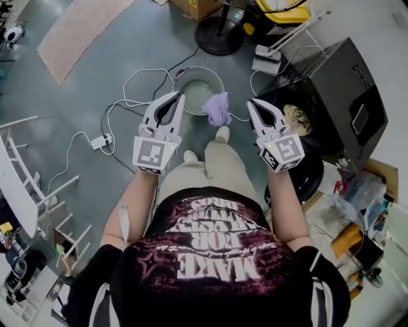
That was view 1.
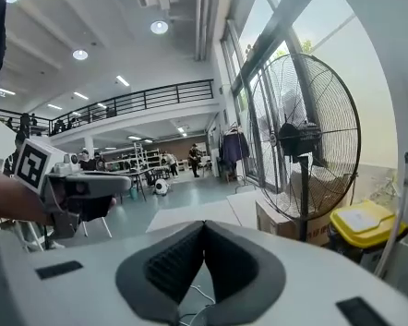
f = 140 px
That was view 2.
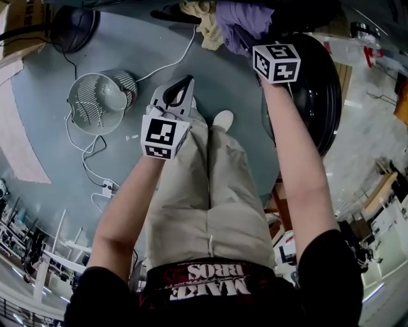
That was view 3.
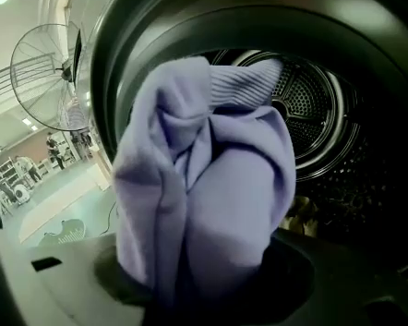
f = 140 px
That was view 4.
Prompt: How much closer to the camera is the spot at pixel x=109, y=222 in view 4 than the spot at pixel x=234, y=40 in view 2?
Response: 1.79 m

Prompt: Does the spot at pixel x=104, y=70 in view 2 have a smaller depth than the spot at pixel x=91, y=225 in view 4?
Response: Nope

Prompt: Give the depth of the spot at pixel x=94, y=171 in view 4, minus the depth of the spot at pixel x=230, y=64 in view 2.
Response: -1.59 m

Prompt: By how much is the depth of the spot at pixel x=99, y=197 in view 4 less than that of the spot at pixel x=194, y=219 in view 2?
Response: 0.88 m

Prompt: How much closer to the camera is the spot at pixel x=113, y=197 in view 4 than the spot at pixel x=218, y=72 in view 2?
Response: 2.68 m

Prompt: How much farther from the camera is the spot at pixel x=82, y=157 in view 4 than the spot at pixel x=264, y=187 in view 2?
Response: 0.45 m

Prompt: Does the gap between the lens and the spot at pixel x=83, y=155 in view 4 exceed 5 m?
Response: Nope

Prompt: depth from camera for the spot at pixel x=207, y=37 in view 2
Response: 3.59 m

